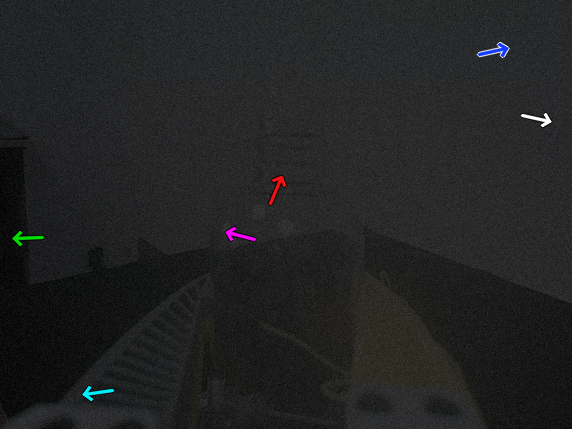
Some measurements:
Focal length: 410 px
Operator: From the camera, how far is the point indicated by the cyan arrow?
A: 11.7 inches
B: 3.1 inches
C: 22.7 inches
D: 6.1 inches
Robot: B
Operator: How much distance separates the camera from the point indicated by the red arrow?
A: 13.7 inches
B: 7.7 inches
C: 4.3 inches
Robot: C
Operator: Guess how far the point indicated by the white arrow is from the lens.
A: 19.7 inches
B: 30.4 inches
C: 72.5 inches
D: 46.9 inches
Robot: A
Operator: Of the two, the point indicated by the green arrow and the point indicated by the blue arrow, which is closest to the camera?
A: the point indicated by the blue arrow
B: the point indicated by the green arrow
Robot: A
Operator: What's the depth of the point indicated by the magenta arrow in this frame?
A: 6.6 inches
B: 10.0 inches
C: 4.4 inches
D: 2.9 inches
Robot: C
